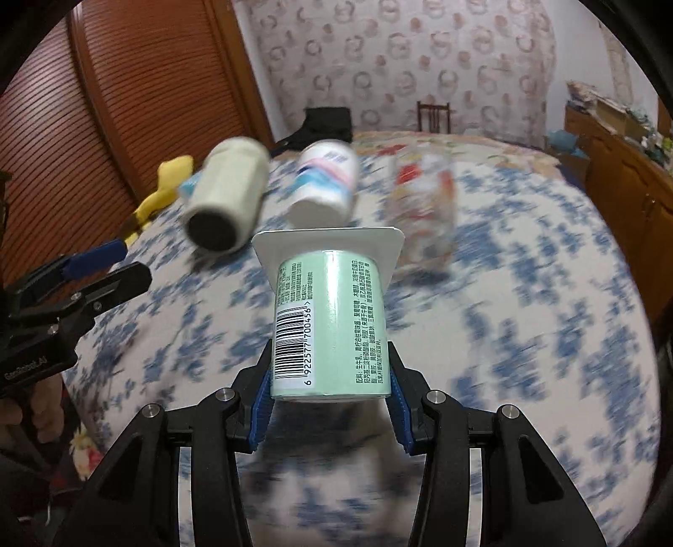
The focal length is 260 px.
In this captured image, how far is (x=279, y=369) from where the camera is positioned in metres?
0.082

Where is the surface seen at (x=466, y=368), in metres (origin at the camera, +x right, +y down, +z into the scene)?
(0.080, 0.052, 0.129)

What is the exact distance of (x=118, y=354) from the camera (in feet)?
0.617

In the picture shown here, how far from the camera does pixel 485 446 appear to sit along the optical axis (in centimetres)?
6.0

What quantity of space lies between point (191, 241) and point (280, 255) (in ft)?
0.577

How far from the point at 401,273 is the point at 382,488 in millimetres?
146

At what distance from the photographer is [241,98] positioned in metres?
1.008

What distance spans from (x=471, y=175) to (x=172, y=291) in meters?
0.371

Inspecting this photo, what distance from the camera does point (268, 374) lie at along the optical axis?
0.087m

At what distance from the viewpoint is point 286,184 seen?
336 millimetres

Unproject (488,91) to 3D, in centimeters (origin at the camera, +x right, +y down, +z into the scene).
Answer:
(110.6, -130.5, 117.9)

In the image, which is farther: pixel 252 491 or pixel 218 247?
pixel 218 247

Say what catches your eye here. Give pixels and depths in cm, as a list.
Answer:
- bed (526,295): 14.9 cm
- cup (330,324): 8.4 cm

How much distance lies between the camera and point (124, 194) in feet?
2.135

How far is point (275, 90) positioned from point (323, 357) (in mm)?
2372

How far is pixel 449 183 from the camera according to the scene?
0.176 meters

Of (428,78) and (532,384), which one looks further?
(428,78)

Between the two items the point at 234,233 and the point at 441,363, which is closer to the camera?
the point at 441,363
